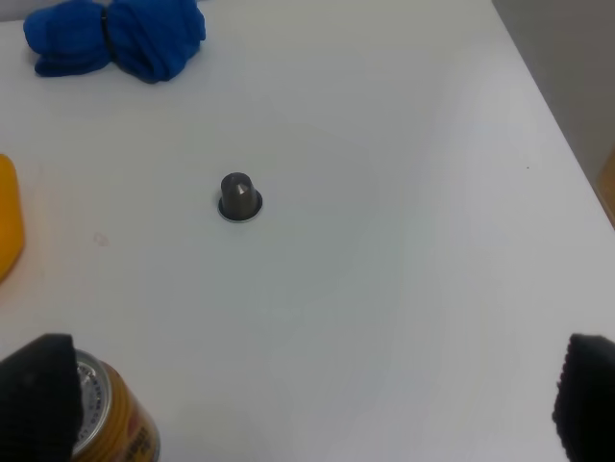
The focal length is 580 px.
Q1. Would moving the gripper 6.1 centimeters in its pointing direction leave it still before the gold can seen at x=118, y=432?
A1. yes

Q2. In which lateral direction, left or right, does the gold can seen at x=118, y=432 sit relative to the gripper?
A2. left

